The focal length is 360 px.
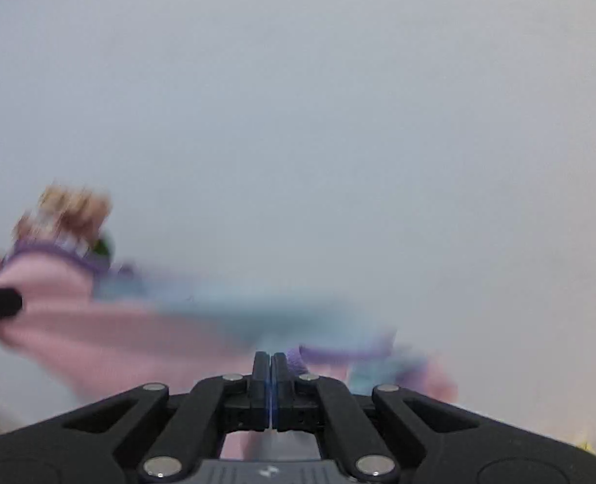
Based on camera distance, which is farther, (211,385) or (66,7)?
(66,7)

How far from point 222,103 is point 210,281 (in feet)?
1.20

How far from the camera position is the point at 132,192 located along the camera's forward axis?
2.434 ft

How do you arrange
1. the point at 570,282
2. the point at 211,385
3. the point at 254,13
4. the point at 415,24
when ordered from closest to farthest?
the point at 211,385 < the point at 570,282 < the point at 415,24 < the point at 254,13

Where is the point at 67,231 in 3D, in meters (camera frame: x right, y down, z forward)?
(-0.307, -0.020, 0.418)

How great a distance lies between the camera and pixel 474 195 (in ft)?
1.98

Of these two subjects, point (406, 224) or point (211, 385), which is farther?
point (406, 224)

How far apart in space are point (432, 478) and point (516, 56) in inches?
31.49

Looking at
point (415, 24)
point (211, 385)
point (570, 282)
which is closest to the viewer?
point (211, 385)

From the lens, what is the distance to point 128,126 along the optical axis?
747 mm

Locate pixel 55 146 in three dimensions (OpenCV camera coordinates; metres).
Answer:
(-0.642, -0.272, 0.799)

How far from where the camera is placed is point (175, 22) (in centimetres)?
72.7

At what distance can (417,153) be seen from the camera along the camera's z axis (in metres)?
0.62

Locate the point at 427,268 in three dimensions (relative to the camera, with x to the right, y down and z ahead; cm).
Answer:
(23.1, 4.4, 62.2)

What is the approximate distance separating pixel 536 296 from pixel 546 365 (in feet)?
0.47

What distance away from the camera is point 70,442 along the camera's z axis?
0.05 m

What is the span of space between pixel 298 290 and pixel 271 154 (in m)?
0.26

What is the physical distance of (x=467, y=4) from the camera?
592 millimetres

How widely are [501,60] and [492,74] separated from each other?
4.5cm

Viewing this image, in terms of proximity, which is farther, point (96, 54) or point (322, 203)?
point (96, 54)

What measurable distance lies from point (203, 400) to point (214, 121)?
2.303 feet

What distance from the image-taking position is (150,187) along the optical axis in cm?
73.2

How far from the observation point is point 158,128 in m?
0.73
